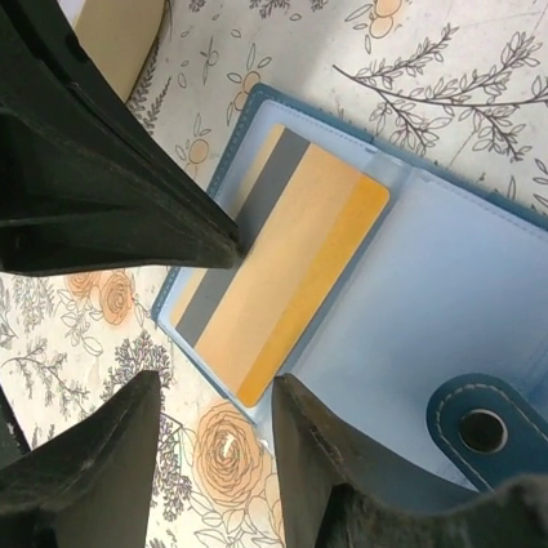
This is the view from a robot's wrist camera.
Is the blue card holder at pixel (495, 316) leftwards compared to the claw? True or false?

False.

